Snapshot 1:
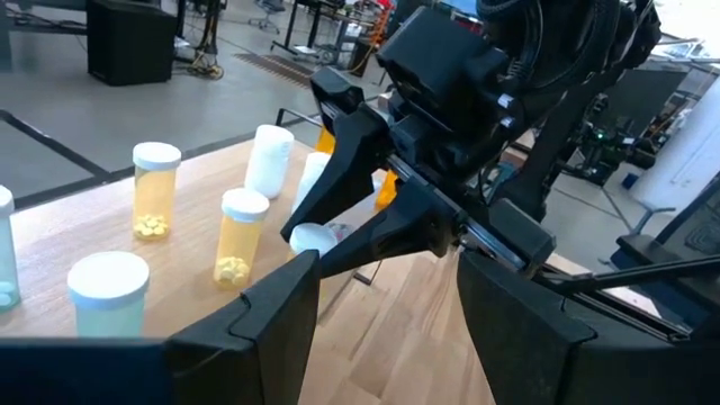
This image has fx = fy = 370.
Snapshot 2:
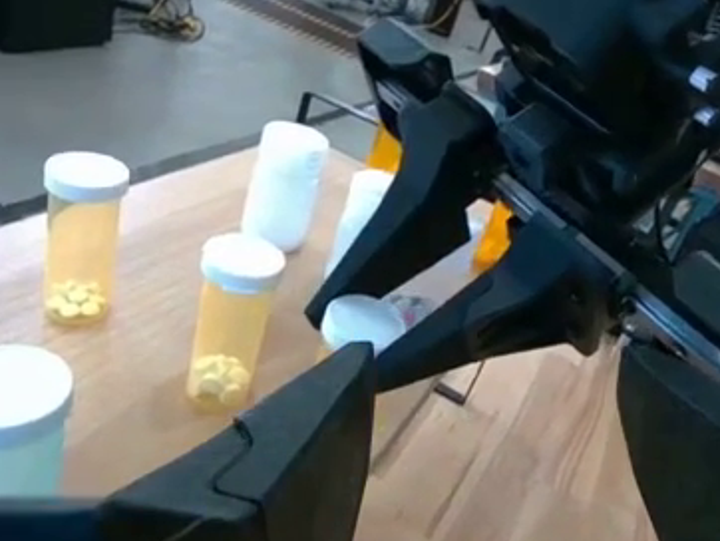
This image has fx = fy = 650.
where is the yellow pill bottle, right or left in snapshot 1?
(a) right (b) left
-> (b) left
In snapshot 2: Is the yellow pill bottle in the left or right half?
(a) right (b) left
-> (b) left
